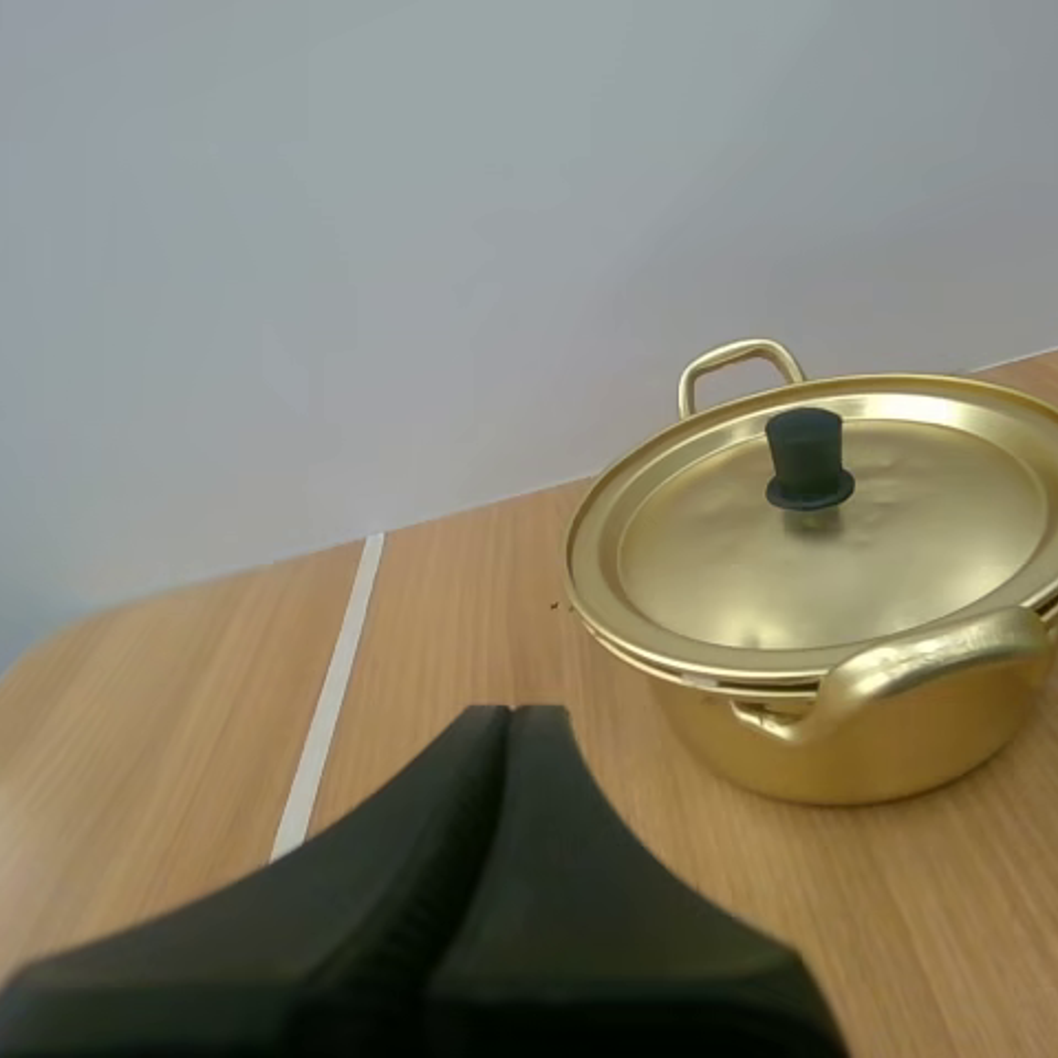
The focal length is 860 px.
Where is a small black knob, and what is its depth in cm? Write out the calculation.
Location: (803, 435)
Edge pixels: (808, 408), (811, 509)
Size in pixels = √((811 − 808)² + (509 − 408)²) = 101 px
Physical size ≈ 3.1 cm
Depth = focal length × physical size ÷ size in pixels = 860 × 3.1 ÷ 101 = 26.4 cm
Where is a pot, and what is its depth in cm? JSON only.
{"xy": [838, 567], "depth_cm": 24.0}
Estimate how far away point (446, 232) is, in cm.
41.4
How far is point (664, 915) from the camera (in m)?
0.066
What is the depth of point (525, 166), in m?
0.400
